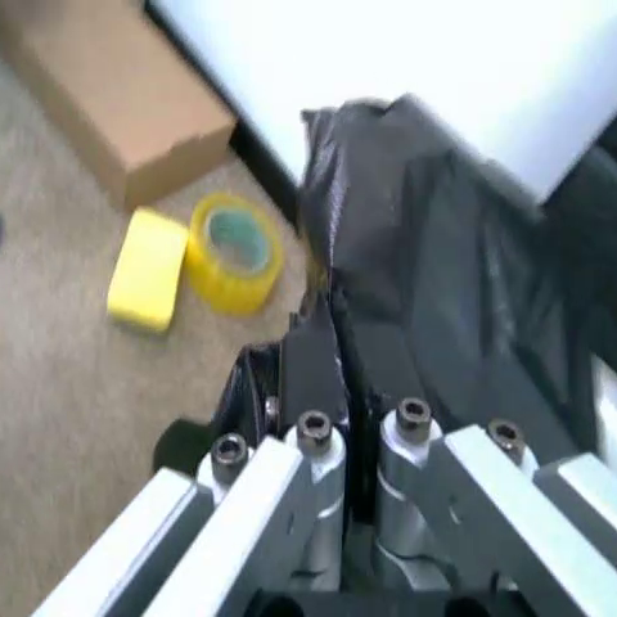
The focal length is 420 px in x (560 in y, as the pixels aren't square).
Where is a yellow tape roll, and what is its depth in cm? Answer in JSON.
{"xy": [243, 253], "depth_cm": 56.3}
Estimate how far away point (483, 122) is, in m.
0.437
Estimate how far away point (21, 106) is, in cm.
53.6
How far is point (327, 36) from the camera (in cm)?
52.5
